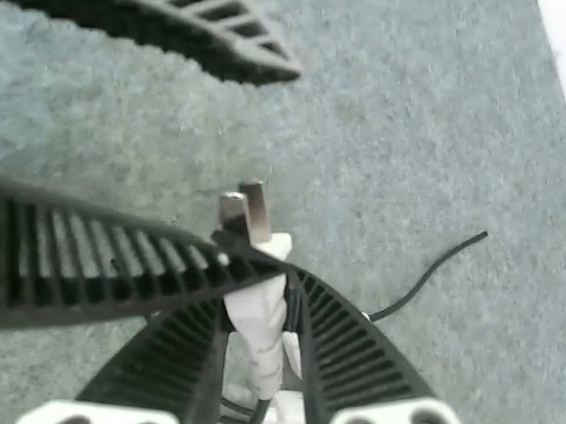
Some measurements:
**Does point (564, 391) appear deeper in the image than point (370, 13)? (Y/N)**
Y

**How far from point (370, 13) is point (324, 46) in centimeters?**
4.8 cm

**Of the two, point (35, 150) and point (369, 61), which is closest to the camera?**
Point (35, 150)

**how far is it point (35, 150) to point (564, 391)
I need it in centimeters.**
45.6 cm

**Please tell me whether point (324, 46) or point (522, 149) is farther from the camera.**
Point (522, 149)

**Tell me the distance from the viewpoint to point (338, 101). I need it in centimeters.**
29.8 cm

